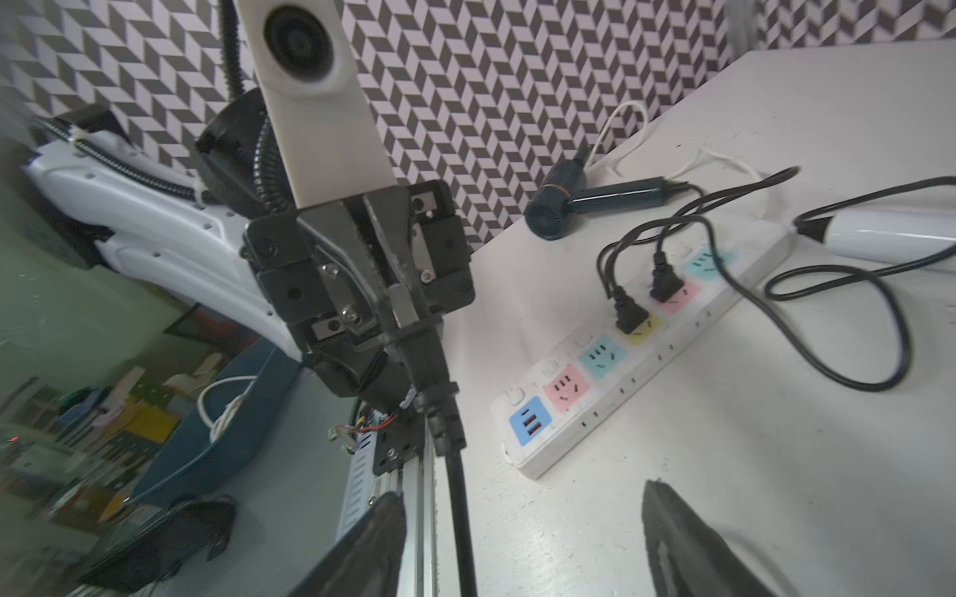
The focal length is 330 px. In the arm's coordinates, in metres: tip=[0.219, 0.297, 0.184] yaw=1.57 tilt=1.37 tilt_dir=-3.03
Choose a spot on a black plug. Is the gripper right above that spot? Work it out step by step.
Black plug: at (431, 361)
Going straight down, the gripper lands: below the picture
Offset right in the picture ≈ -0.014 m
Offset up in the picture ≈ 0.030 m
Picture right, in the arm's axes = (cos(yaw), sin(yaw)) = (cos(1.57), sin(1.57)) = (0.001, 1.000)
Picture up, in the arm's axes = (-sin(yaw), cos(yaw)) = (-1.000, 0.001)
Move = offset right × picture right + offset up × picture up = -0.014 × (0.001, 1.000) + 0.030 × (-1.000, 0.001) = (-0.030, -0.014) m
Target = tip + move = (0.219, 0.297) + (-0.030, -0.014) = (0.189, 0.283) m
Distance to move = √((-0.030)² + (-0.014)²) = 0.033 m
Lined up (within 0.02 m)? 0.033 ≥ 0.02, so no
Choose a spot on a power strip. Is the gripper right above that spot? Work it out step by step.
Power strip: at (621, 371)
Going straight down, the gripper lands: below the picture
Offset right in the picture ≈ 0.029 m
Offset up in the picture ≈ 0.146 m
Picture right, in the arm's axes = (cos(yaw), sin(yaw)) = (cos(1.57), sin(1.57)) = (0.001, 1.000)
Picture up, in the arm's axes = (-sin(yaw), cos(yaw)) = (-1.000, 0.001)
Move = offset right × picture right + offset up × picture up = 0.029 × (0.001, 1.000) + 0.146 × (-1.000, 0.001) = (-0.146, 0.029) m
Target = tip + move = (0.219, 0.297) + (-0.146, 0.029) = (0.073, 0.326) m
Distance to move = √((-0.146)² + 0.029²) = 0.149 m
Lined up (within 0.02 m)? 0.149 ≥ 0.02, so no
